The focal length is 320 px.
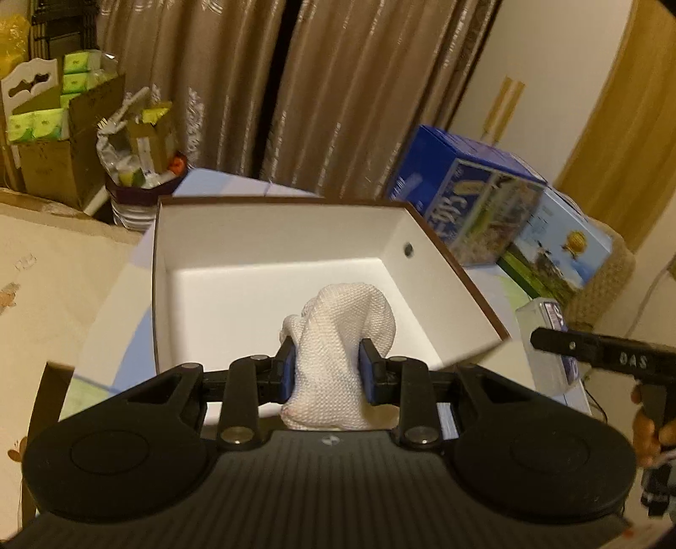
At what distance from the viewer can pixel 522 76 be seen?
2.374ft

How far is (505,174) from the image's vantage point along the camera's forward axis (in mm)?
415

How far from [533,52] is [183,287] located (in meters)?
1.113

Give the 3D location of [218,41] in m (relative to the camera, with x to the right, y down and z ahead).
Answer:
(-0.501, -1.013, 1.075)

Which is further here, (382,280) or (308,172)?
(308,172)

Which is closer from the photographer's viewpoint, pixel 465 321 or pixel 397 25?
pixel 465 321

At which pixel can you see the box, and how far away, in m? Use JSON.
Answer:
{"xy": [444, 275], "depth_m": 0.397}

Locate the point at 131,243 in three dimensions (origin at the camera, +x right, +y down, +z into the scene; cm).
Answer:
(-54.5, -6.7, 73.9)

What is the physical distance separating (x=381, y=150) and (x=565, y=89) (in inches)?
36.98

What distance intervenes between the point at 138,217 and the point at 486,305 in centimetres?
99.6

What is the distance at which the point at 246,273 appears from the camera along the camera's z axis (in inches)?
16.54

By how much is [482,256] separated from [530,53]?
74.2 centimetres

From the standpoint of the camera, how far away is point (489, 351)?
11.65 inches

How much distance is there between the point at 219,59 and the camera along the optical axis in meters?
1.136

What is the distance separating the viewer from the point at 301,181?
5.084ft

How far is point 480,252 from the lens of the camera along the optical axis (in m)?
0.562

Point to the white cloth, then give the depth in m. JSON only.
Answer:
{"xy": [339, 338], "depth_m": 0.137}

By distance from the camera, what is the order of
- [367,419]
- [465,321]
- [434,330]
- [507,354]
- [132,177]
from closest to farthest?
1. [367,419]
2. [465,321]
3. [434,330]
4. [507,354]
5. [132,177]

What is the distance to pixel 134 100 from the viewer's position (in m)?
0.778
